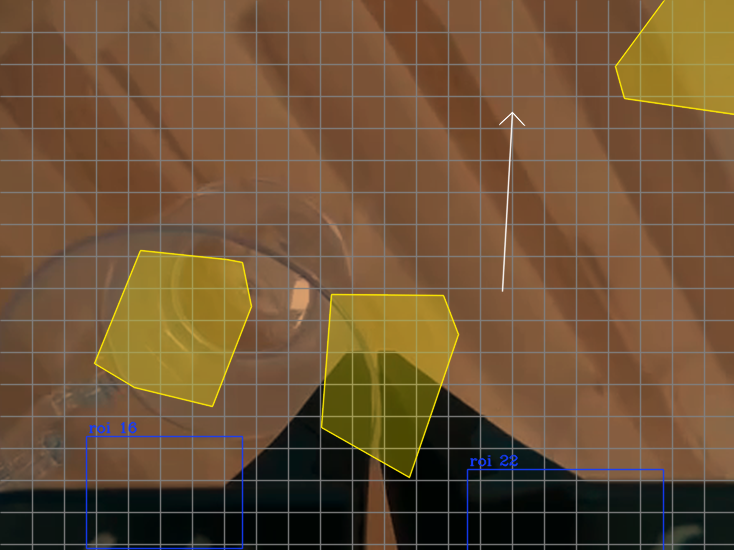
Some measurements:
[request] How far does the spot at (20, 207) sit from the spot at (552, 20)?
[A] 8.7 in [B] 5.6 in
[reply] [A]
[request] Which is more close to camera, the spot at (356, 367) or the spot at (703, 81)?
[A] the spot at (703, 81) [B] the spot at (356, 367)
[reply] [B]
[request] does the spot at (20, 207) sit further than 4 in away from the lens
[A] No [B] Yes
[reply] [B]
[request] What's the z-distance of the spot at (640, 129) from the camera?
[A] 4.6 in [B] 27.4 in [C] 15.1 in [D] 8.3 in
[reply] [D]
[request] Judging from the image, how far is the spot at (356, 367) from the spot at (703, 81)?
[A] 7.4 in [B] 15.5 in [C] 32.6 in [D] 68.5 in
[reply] [A]
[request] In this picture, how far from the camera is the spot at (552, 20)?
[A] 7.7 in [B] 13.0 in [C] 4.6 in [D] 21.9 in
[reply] [A]
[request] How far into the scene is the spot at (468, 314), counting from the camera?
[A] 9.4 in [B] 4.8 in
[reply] [A]
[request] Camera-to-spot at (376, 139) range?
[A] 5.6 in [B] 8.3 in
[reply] [B]
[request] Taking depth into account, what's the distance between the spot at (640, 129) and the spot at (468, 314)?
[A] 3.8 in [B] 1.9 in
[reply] [A]
